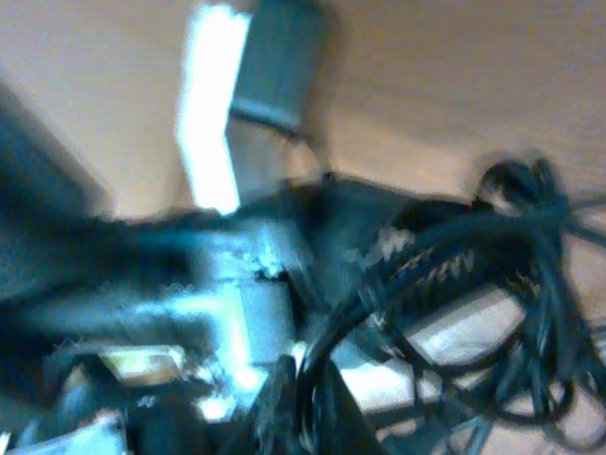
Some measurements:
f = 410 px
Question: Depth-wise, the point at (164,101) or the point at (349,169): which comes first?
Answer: the point at (349,169)

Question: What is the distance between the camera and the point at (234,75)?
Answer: around 138 millimeters

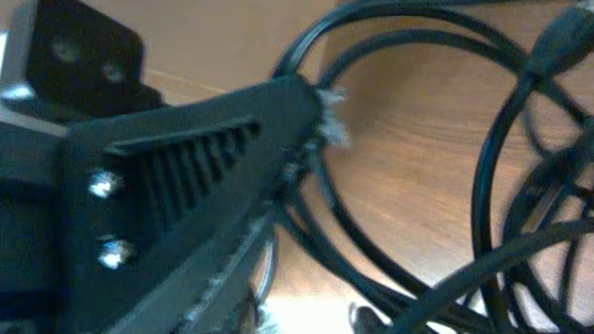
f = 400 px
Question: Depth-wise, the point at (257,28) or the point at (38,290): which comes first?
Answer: the point at (38,290)

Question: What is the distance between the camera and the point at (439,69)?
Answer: around 473 millimeters

